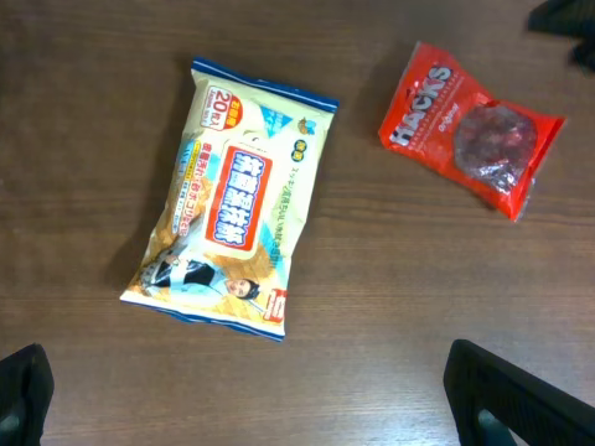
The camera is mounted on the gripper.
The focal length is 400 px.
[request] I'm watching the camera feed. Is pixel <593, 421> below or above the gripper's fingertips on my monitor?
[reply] below
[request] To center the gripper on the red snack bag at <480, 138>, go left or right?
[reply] right
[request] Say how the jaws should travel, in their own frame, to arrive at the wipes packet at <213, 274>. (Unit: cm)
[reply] 3.0 left, then 10.5 down, then 20.1 forward
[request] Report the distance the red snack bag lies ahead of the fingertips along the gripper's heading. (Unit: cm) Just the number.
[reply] 30.3
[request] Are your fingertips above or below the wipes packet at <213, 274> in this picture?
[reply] below
